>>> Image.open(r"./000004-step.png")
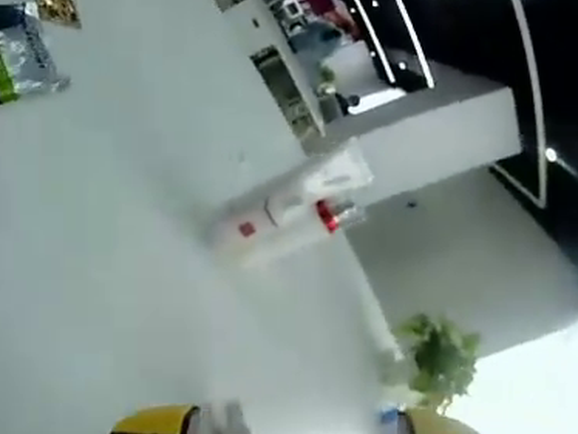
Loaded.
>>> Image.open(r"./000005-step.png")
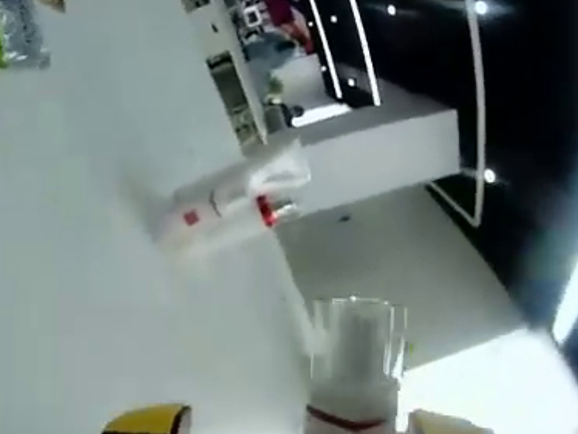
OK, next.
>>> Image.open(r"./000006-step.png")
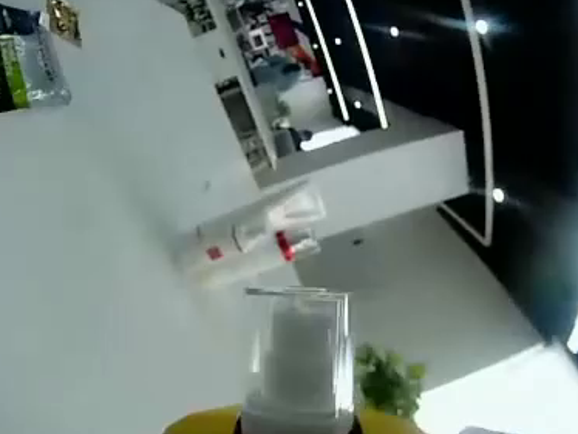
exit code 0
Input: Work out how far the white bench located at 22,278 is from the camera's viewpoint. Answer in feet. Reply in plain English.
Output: Maybe 0.5 feet.
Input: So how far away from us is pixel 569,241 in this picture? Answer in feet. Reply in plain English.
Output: Maybe 6.4 feet.
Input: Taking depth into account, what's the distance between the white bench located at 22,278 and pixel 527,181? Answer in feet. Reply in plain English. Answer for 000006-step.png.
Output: Around 10.3 feet, point to point.
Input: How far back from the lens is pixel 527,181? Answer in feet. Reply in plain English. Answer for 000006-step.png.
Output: Somewhere near 7.6 feet.
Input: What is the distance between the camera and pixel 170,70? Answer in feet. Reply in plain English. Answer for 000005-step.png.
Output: Pixel 170,70 sits about 1.9 feet away.
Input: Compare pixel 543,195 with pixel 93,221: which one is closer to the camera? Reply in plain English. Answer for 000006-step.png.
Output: Pixel 93,221 is the nearer one.
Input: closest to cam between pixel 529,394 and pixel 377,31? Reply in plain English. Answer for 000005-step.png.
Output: Pixel 529,394 is the nearer one.
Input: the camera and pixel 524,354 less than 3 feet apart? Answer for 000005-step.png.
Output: Nope.
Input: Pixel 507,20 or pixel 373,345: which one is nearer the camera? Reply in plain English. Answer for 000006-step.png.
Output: Going with pixel 507,20.
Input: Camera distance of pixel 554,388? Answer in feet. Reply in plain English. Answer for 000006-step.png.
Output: The camera is 5.8 feet from pixel 554,388.
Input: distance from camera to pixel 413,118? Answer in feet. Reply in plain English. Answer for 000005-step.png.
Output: I'd say 8.8 feet.
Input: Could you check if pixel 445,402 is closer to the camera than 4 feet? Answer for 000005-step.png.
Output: Nope.
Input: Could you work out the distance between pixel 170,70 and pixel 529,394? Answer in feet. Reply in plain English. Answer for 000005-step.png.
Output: Close to 9.9 feet.
